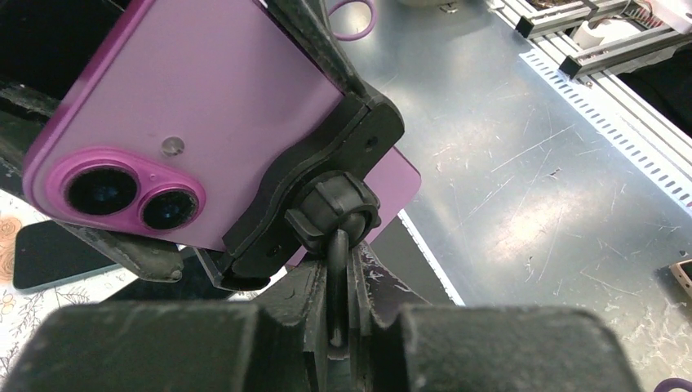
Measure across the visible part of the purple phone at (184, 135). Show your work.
Actual size ≈ 5.2 cm
Edge pixels: (90, 61), (256, 191)
Size in the image = √((256 - 90)² + (191 - 61)²) = 211 px
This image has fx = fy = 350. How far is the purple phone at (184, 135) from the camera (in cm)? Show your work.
Distance from the camera = focal length · actual size / size in the image = 350 · 5.2 / 211 = 8.6 cm
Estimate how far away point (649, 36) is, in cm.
60.2
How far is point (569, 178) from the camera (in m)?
0.456
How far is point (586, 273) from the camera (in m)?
0.389
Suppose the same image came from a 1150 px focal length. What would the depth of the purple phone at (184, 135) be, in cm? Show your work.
Distance from the camera = focal length · actual size / size in the image = 1150 · 5.2 / 211 = 28.3 cm
